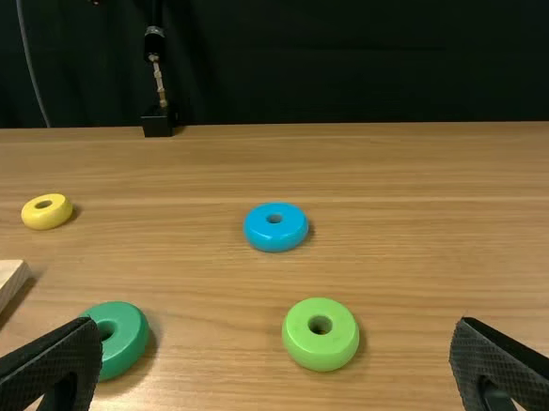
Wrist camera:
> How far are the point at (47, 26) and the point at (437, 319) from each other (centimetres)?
approx. 76.2 cm
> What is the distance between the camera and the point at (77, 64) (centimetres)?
approx. 67.2 cm
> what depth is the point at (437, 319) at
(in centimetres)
approx. 27.7 cm
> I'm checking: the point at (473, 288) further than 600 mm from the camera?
no
